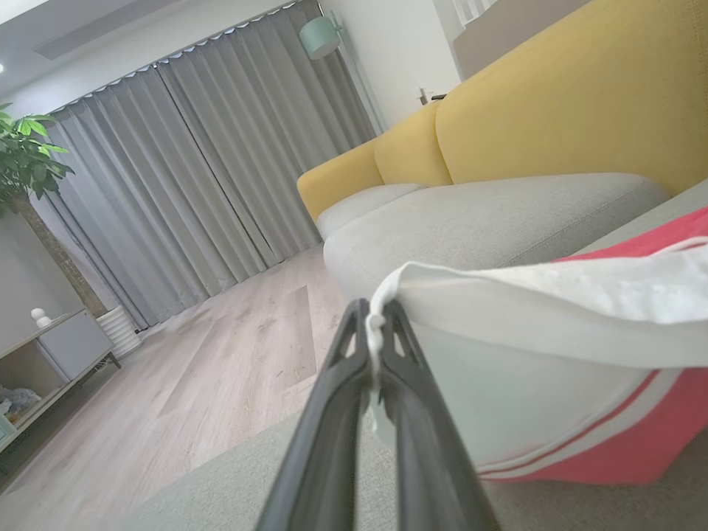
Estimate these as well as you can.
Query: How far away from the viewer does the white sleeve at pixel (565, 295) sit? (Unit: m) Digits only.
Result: 0.09
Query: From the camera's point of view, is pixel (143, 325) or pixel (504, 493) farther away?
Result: pixel (143, 325)
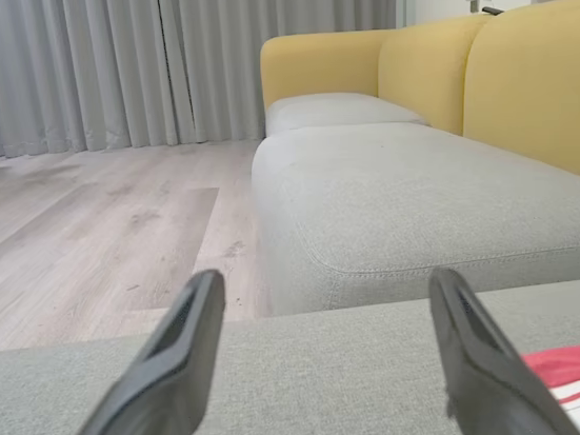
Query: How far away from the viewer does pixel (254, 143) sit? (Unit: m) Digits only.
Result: 3.52
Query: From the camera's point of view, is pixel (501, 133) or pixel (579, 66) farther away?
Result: pixel (501, 133)
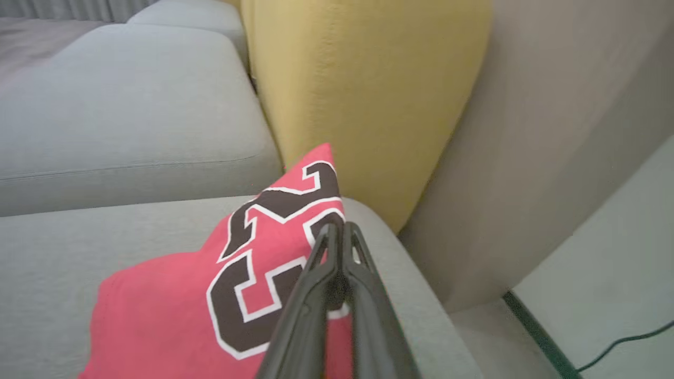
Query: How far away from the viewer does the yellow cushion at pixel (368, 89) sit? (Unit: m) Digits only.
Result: 0.37
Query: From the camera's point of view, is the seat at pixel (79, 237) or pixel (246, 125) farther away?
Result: pixel (246, 125)
